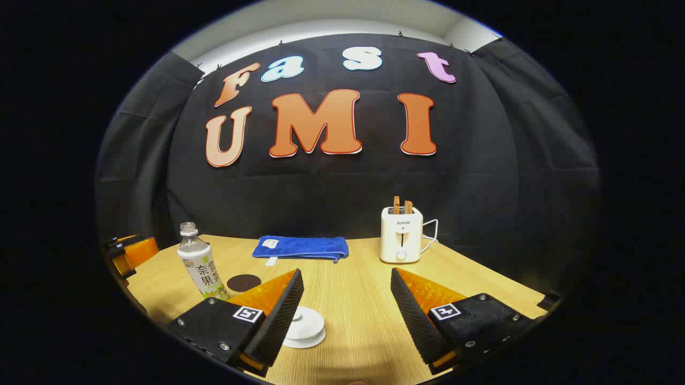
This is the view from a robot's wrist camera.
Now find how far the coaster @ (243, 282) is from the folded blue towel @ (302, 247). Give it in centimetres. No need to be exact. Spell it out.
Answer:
twenty-five centimetres
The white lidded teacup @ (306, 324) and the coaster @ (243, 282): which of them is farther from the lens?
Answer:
the coaster
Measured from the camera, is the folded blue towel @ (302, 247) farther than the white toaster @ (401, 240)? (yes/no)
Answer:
yes
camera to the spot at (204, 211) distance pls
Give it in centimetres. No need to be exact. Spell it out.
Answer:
sixty-one centimetres
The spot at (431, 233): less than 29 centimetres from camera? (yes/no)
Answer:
no
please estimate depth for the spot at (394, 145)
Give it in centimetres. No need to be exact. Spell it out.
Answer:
sixty-four centimetres
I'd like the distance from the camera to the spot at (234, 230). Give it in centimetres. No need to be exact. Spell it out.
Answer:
sixty-seven centimetres
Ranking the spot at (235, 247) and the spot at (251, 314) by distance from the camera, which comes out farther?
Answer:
the spot at (235, 247)
